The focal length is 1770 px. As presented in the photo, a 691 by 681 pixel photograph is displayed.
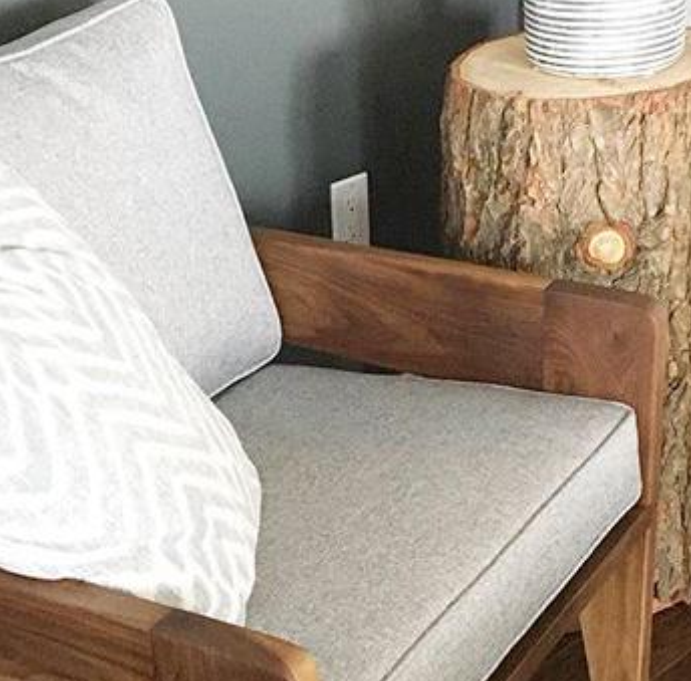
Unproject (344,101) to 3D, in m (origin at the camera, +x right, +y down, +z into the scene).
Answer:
(0.00, -0.32, 2.42)

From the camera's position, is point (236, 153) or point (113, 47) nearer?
point (113, 47)

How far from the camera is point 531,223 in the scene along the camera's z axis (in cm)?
195

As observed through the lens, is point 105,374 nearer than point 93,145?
Yes

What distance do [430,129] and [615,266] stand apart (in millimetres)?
668

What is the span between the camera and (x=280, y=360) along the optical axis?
234 cm

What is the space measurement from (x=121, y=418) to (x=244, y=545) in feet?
0.50

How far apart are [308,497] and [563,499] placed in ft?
0.79

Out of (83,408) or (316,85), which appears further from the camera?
(316,85)

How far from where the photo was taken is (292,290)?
1.96 metres

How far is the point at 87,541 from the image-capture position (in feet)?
4.48

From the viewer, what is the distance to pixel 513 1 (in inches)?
104

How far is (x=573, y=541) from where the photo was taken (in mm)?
1691

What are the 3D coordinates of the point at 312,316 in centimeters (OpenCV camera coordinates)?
(-4, -3, 196)

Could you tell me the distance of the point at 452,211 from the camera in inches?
80.9

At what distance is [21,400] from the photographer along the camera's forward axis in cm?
136

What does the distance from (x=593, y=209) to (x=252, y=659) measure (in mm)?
835

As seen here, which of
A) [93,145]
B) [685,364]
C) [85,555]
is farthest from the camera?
[685,364]

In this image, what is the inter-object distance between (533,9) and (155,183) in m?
0.51

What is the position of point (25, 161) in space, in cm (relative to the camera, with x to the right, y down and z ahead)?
(-29, -16, 165)

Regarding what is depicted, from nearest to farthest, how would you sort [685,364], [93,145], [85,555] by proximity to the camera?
[85,555] → [93,145] → [685,364]

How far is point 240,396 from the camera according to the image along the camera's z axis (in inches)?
74.4

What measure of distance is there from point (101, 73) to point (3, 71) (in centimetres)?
11
